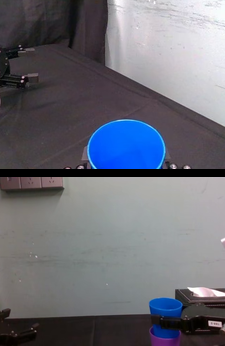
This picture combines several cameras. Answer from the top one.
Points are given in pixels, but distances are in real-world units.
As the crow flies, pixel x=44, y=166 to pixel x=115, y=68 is 809 mm.
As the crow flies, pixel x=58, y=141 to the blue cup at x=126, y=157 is 205 mm.
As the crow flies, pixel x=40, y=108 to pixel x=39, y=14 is 477 mm.
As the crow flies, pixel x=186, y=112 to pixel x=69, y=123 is 254 mm.
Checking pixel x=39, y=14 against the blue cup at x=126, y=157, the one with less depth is the blue cup at x=126, y=157.
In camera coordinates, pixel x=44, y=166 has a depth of 303 mm.
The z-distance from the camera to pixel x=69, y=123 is 395 mm.
